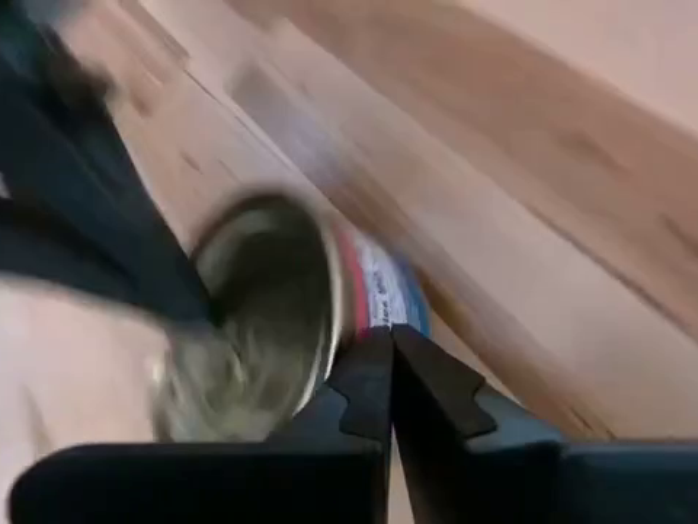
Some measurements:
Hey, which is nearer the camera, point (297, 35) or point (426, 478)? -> Point (426, 478)
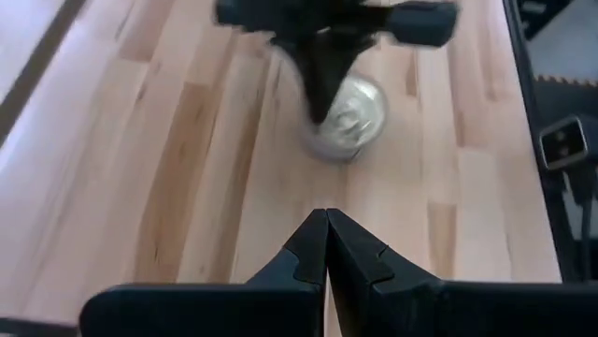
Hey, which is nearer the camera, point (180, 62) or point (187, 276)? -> Point (187, 276)
